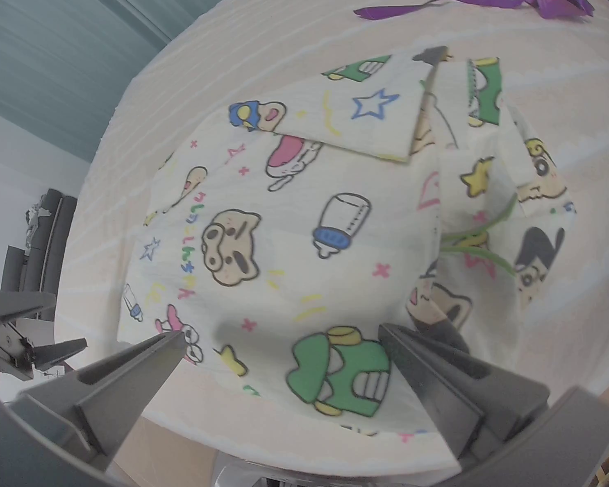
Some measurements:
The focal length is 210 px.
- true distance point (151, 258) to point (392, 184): 6.7 inches
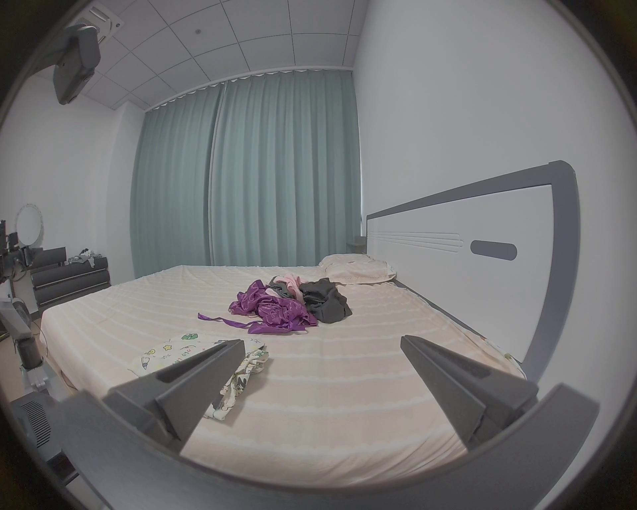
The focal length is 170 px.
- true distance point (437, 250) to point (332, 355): 21.1 inches
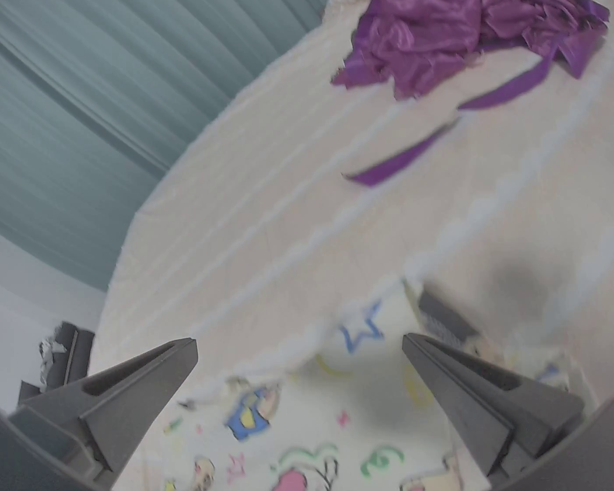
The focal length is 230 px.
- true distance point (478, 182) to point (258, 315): 8.5 inches
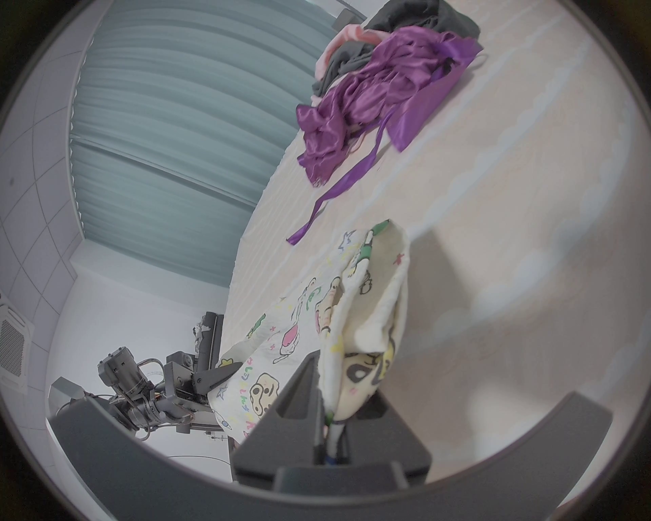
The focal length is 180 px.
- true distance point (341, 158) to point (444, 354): 12.0 inches
